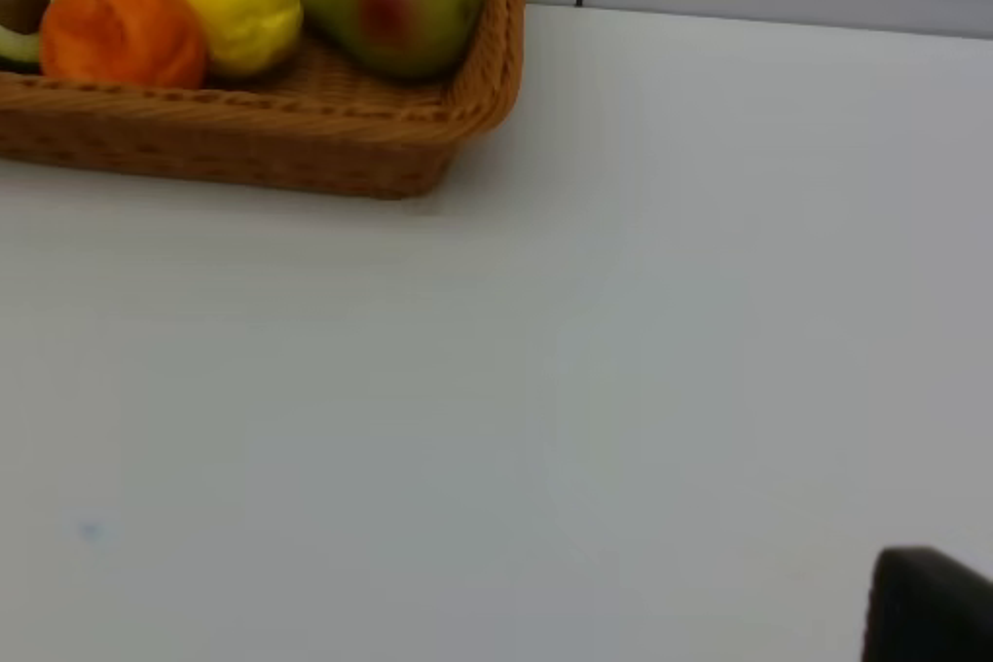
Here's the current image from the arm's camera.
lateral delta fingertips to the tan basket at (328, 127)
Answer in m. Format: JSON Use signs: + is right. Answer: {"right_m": -0.019}
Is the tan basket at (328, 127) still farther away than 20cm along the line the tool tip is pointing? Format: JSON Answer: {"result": true}
